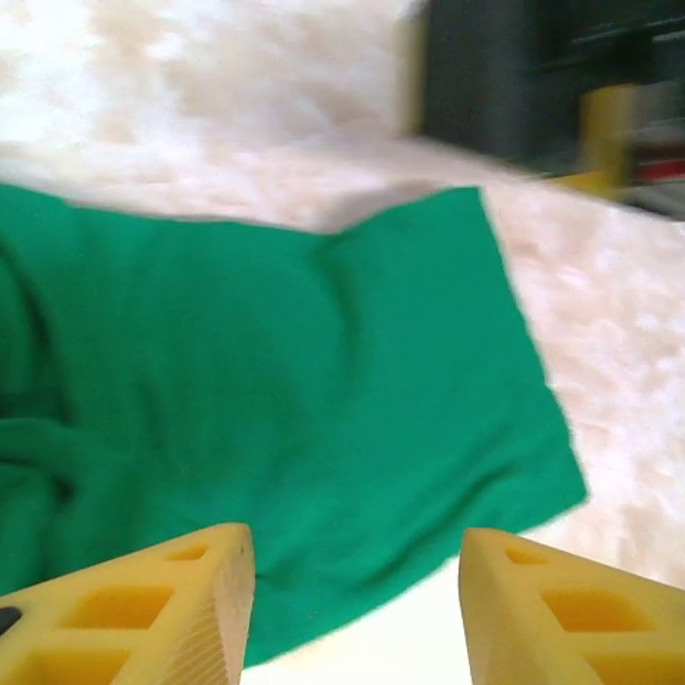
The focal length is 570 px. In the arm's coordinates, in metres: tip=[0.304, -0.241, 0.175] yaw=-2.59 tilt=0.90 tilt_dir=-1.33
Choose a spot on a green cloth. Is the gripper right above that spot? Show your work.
Green cloth: at (136, 383)
Spot straight below the gripper: (215, 565)
Gap right in the picture ~ -0.041 m
Gap up in the picture ~ 0.067 m
Picture right, in the arm's axes = (cos(yaw), sin(yaw)) = (cos(-2.59), sin(-2.59)) = (-0.852, -0.524)
Picture up, in the arm's axes = (-sin(yaw), cos(yaw)) = (0.524, -0.852)
Move = gap right * picture right + gap up * picture up = -0.041 * (-0.852, -0.524) + 0.067 * (0.524, -0.852) = (0.070, -0.036) m
New position = tip + move = (0.304, -0.241) + (0.070, -0.036) = (0.374, -0.277) m
Length of the move = sqrt(0.070**2 + (-0.036)**2) = 0.079 m
Lined up (within 0.02 m)? 0.079 >= 0.02, so no
